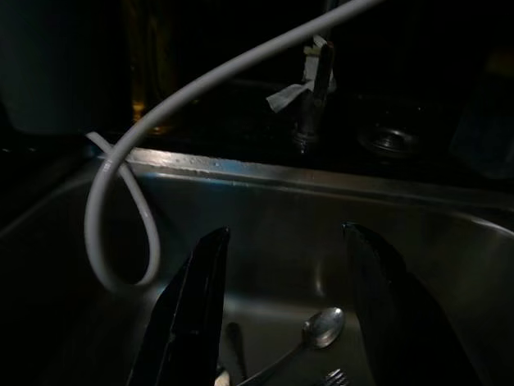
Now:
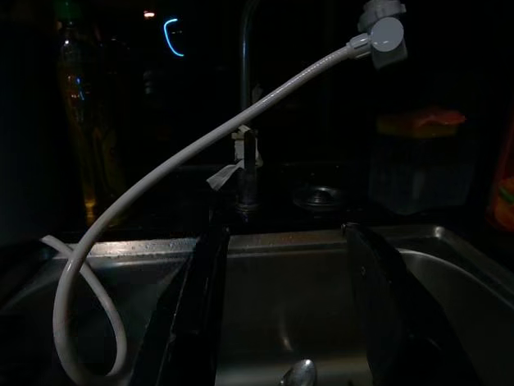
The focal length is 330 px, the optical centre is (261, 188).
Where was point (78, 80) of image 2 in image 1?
out of view
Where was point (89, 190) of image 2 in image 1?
[139, 90]
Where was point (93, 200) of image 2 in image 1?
[141, 103]
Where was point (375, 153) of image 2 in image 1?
[474, 98]
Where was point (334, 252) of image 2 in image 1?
[395, 206]
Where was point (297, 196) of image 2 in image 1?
[364, 135]
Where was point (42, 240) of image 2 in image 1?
[87, 135]
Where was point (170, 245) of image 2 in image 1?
[216, 165]
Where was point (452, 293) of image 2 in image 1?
out of view
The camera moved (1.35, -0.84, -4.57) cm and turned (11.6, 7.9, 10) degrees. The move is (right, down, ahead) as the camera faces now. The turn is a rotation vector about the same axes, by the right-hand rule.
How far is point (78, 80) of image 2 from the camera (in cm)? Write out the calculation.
Match in image 1: out of view, so can't triangulate
Depth by eye: about 35.7 cm
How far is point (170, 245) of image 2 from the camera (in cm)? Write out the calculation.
Match in image 1: (216, 165)
Lens distortion: small
Without the rotation = (216, 165) rotated by (-11.6, -7.9, -10) degrees = (170, 245)
Parallax in x = 170 - 170 = 0 px, too small to triangulate
Depth by eye: about 41.1 cm
